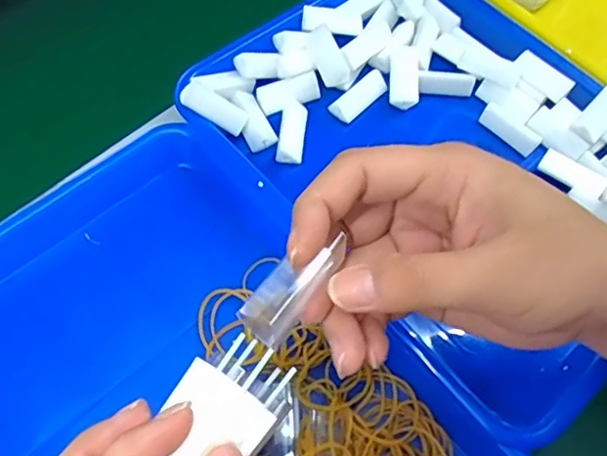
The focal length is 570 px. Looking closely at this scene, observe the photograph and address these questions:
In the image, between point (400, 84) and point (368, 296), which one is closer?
point (368, 296)

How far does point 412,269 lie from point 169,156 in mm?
223

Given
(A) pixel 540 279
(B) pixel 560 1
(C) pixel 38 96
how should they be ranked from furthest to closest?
(C) pixel 38 96 > (B) pixel 560 1 > (A) pixel 540 279

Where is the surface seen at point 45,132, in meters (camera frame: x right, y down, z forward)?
(-0.292, -0.108, 0.652)

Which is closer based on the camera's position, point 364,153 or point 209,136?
point 364,153

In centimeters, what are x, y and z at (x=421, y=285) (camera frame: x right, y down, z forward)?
(4.6, 2.2, 22.1)

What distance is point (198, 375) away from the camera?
0.232 meters

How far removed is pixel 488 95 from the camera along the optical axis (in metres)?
0.424

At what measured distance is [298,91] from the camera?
41.9cm

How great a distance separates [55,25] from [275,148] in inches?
15.03

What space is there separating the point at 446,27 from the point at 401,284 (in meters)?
0.299

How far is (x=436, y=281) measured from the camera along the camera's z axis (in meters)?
0.219

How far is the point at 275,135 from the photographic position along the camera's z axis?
40.8 centimetres

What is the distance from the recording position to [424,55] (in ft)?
1.435

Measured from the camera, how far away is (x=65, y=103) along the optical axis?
653 millimetres

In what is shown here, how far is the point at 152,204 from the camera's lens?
390 mm

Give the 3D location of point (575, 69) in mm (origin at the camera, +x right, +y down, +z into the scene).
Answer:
(199, -116, 410)

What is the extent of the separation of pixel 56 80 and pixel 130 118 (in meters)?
0.087

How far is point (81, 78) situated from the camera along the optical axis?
65.1 centimetres

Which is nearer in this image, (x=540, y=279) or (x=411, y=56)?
(x=540, y=279)

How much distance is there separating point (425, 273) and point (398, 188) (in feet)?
0.123

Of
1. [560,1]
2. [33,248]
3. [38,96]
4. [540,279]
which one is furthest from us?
[38,96]

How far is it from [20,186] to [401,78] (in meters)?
0.463
